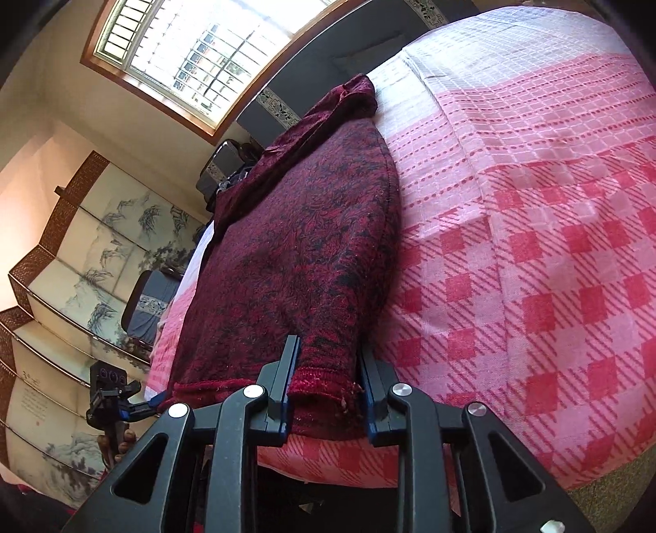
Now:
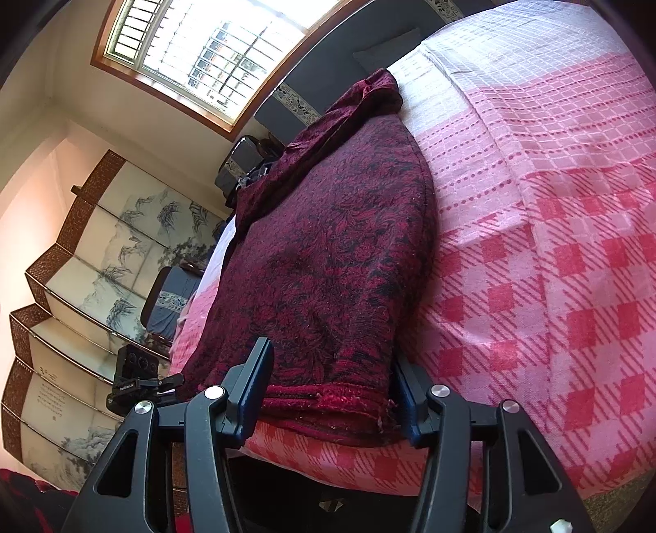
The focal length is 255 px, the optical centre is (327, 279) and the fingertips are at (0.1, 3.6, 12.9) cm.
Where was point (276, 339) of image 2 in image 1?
[246, 335]
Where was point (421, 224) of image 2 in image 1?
[383, 219]
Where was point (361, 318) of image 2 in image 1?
[321, 308]
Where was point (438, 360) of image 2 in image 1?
[397, 350]
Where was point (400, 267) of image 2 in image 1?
[359, 259]
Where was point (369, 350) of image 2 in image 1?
[328, 335]
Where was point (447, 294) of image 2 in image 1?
[407, 286]
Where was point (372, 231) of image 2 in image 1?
[338, 229]
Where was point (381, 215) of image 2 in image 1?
[346, 213]
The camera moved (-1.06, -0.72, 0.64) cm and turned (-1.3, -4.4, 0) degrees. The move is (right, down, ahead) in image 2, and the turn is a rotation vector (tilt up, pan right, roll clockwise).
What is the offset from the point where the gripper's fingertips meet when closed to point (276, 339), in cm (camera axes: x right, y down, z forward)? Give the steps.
Match in image 1: (246, 335)
Lens distortion: small
With the camera's turn undone = (246, 335) rotated by (1.3, 4.4, 0) degrees = (267, 328)
Parallax in y = 328 - 339 = -11 px
Pixels from centre = 328 - 279 = 49 px
Depth = (focal length × move down - pixels from centre × move ahead) / parallax = (255 × (-0.72) - 49 × 0.64) / (-11) = (-183.6 - 31.36) / (-11) = -214.96 / (-11) = 19.5 cm
Right of the camera ≈ -4.1 cm
Down from the camera ≈ 4.8 cm
Offset = (right, down, depth) - fingertips = (-4.1, 4.8, 19.5) - (0.1, 3.6, 12.9) = (-4.2, 1.2, 6.6) cm
Between the fingers? no
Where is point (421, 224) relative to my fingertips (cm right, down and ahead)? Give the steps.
Match in image 1: (383, 219)
Lens distortion: too large to triangulate
Depth ≈ 13.8 cm
Right of the camera ≈ 5.4 cm
Down from the camera ≈ -3.1 cm
Offset = (right, down, depth) - fingertips = (5.4, -3.1, 13.8) - (0.1, 3.6, 12.9) = (5.3, -6.7, 0.9) cm
Between the fingers? no
